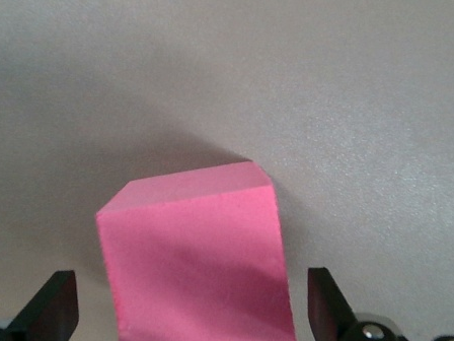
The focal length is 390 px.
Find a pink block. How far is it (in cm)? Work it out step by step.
Location: (191, 239)
Endpoints: (111, 286), (283, 258)
Size in the image = sqrt((283 - 111)^2 + (286 - 258)^2) = 174 px
True size ≈ 5.7 cm
Depth = focal length * true size / size in the image = 390 * 5.7 / 174 = 12.8 cm
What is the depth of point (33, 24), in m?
0.18
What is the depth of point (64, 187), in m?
0.19
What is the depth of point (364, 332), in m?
0.10
